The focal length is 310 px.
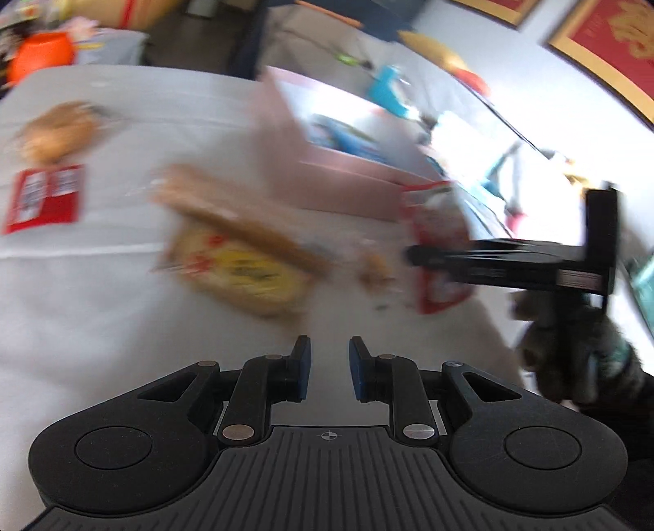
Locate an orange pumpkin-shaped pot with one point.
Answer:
(39, 56)

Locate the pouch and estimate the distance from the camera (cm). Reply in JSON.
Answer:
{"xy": [437, 228], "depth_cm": 22.6}

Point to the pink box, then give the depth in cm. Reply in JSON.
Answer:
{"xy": [327, 167], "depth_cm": 24.1}

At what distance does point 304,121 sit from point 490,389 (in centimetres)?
40.8

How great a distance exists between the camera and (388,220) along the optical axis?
0.336 meters

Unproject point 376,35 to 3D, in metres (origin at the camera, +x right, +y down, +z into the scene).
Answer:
(0.302, -1.484, 1.506)

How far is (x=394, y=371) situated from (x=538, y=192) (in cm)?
107.3

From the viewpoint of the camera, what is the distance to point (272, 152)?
285 millimetres

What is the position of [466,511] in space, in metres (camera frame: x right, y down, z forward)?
(0.023, 0.041, 0.036)

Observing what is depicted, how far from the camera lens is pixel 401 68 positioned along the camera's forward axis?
54.46 inches

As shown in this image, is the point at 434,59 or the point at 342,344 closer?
the point at 342,344

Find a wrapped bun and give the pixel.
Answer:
(57, 130)

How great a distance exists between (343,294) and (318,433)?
0.178 metres

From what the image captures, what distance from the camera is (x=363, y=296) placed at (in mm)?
247

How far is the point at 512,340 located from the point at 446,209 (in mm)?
226

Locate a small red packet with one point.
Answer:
(44, 198)

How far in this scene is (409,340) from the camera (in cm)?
24.2

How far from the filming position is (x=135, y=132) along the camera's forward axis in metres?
0.228

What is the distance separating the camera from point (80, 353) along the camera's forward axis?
4.50 inches

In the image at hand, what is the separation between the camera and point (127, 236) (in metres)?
0.169

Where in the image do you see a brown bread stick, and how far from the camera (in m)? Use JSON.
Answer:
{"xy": [241, 249], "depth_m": 0.196}

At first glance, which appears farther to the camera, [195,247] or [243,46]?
[243,46]

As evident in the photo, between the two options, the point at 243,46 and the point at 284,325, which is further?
the point at 243,46
